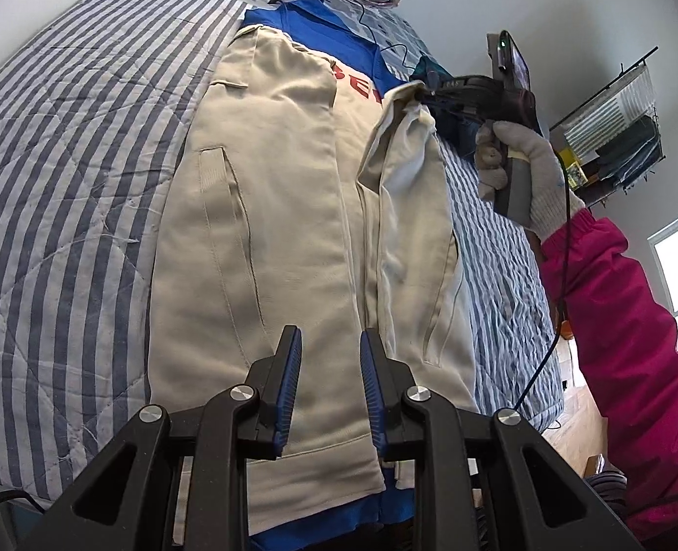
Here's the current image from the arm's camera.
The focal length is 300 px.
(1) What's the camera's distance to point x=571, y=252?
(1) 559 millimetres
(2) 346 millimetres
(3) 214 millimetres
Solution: (3)
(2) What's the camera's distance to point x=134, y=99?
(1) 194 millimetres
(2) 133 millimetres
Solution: (1)
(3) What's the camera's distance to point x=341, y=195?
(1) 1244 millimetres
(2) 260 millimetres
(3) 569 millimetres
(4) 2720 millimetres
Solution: (2)
